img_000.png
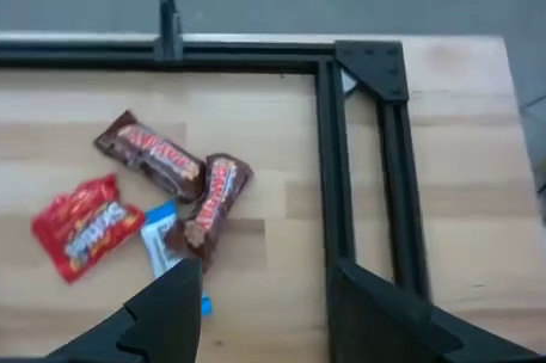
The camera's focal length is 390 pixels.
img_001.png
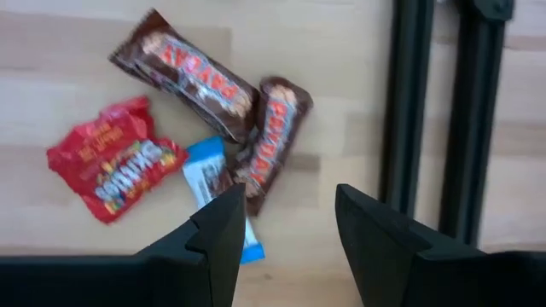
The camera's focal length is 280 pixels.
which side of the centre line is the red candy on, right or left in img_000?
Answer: left
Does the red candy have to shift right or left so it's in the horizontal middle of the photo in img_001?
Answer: right
